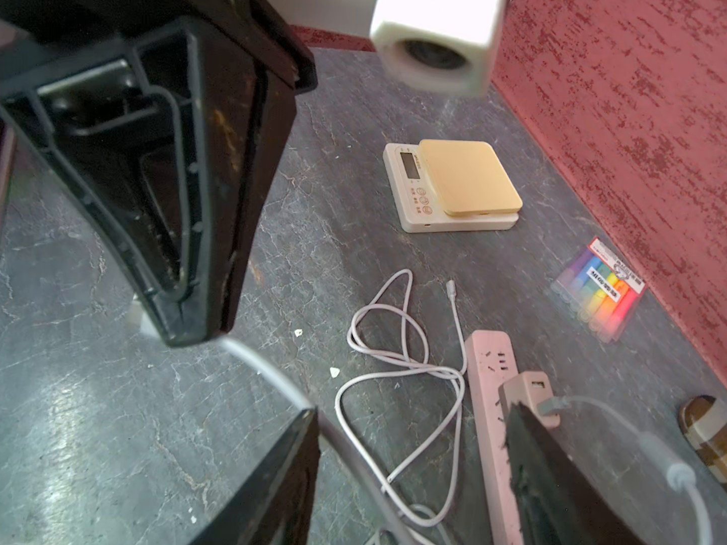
Prompt: The pink power strip at (493,366) right of the gripper? Return a boolean.
Response: true

Prompt: The pink power strip at (493,366): still ahead of the fingertips after they advance 8 centimeters in the direction they face? Return a boolean.
Response: true

